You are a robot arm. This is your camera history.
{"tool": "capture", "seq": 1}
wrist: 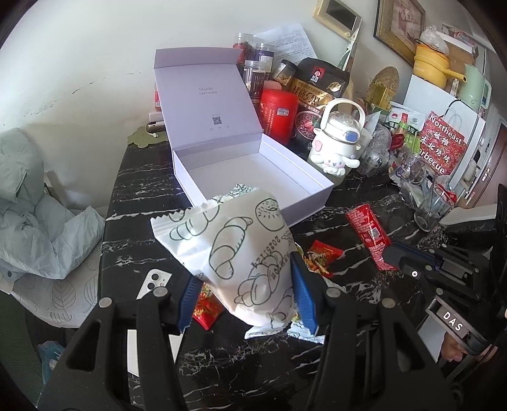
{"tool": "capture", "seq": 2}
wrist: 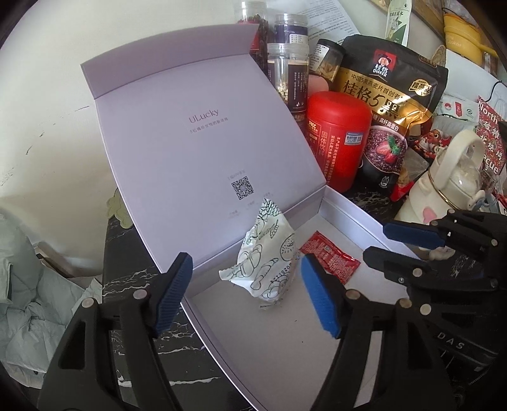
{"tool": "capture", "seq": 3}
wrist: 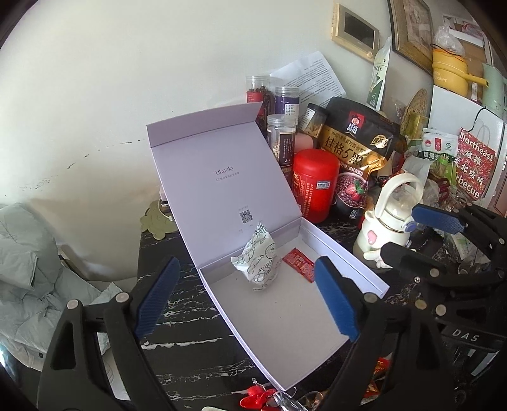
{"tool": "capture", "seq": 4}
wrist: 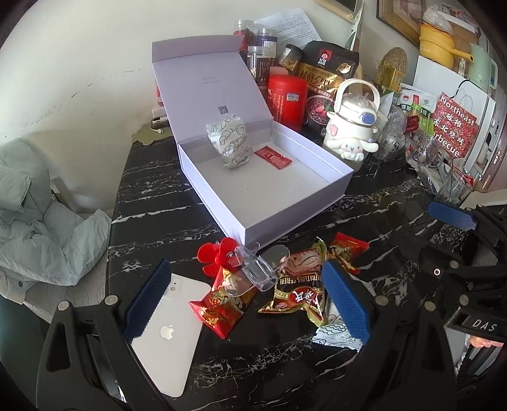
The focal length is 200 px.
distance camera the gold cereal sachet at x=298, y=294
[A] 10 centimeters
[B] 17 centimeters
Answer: [B]
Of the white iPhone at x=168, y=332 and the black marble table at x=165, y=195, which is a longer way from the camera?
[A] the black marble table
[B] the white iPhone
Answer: [A]
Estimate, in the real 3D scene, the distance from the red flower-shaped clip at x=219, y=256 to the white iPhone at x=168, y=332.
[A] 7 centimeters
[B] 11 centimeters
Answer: [B]
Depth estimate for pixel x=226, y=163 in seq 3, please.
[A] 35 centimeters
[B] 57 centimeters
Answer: [A]
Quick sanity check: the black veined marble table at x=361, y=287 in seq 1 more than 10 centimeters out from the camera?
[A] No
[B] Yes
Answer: [B]
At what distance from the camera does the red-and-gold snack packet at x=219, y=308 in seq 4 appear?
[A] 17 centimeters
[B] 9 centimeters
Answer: [A]
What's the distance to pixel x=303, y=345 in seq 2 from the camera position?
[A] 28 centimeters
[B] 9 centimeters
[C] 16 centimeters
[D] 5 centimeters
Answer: [C]
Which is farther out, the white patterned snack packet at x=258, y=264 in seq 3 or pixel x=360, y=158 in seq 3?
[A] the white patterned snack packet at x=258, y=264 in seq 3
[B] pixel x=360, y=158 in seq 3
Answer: [B]
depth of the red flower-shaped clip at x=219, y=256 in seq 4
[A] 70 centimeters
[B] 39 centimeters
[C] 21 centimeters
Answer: [C]
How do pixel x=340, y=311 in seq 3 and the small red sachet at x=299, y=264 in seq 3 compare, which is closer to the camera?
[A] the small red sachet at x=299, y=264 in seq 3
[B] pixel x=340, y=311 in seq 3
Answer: [B]
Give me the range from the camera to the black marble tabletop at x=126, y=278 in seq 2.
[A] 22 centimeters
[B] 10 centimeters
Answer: [A]
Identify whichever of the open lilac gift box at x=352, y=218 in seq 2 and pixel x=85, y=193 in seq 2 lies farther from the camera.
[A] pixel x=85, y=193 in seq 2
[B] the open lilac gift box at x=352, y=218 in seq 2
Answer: [A]
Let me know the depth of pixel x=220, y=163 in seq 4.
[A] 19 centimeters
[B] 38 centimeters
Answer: [B]
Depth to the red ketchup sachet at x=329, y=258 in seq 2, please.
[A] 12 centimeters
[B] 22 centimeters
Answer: [B]
